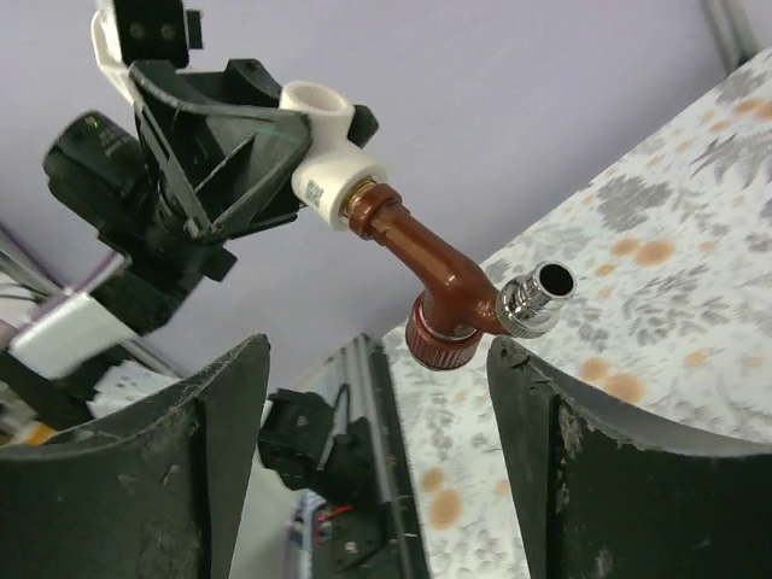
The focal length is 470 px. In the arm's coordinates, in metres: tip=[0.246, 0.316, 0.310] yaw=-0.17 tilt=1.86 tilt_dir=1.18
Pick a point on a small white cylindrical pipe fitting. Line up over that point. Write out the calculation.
Small white cylindrical pipe fitting: at (335, 165)
Where the gripper would land: below the image
Error right in the image ≈ 0.005 m
Error up in the image ≈ 0.089 m
Image right, in the arm's axes = (cos(yaw), sin(yaw)) = (cos(-0.17), sin(-0.17)) = (0.986, -0.169)
Image up, in the arm's axes = (-sin(yaw), cos(yaw)) = (0.169, 0.986)
Move = error right · image right + error up · image up = 0.005 · (0.986, -0.169) + 0.089 · (0.169, 0.986) = (0.020, 0.087) m
Target = tip + move = (0.246, 0.316) + (0.020, 0.087) = (0.266, 0.403) m
Length of the move = √(0.020² + 0.087²) = 0.089 m
Lined up before the move (within 0.02 m)? 0.089 ≥ 0.02, so no
